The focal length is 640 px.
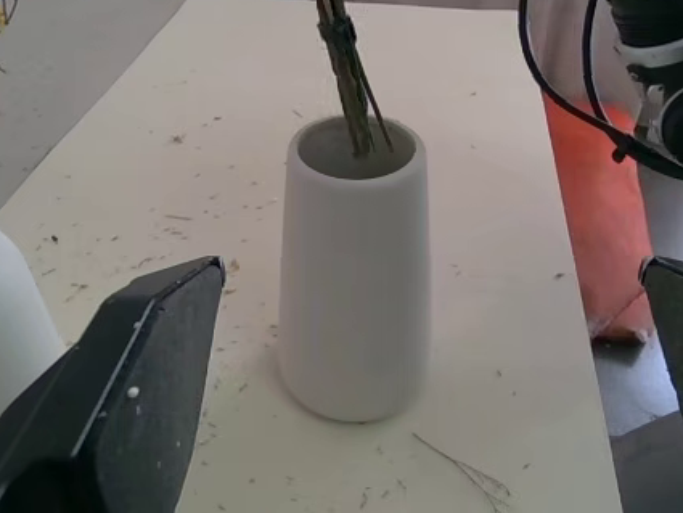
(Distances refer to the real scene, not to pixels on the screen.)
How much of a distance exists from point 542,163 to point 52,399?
1.554 feet

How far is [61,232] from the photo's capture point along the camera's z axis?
426 mm

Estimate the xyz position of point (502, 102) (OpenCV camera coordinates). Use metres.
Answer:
(0.147, -0.141, 0.565)

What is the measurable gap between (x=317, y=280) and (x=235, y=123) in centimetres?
30.3

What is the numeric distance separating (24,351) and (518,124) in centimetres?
42.0

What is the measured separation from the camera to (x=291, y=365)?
1.000 feet

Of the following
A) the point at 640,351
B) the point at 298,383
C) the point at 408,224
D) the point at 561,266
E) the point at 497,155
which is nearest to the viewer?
the point at 408,224

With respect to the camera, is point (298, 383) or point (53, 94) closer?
point (298, 383)

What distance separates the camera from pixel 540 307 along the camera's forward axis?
0.371 metres

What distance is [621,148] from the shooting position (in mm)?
378

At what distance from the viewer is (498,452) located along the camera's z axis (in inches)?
11.83

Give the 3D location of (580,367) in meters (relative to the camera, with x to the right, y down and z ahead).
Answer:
(0.129, 0.060, 0.338)

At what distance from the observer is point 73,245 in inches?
16.40

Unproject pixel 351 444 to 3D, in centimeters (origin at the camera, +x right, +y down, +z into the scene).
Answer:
(0.5, 9.0, 30.6)

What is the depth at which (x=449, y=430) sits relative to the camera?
0.310m

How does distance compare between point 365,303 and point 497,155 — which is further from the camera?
point 497,155

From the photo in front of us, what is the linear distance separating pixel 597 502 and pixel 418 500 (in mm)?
80

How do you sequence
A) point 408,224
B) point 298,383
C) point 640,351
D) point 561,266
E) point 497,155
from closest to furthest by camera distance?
point 408,224 → point 298,383 → point 561,266 → point 497,155 → point 640,351

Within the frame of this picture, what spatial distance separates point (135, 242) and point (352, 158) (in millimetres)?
203

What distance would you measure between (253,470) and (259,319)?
93 mm

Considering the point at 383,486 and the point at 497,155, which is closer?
the point at 383,486

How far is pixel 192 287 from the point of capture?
88mm

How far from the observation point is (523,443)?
304mm
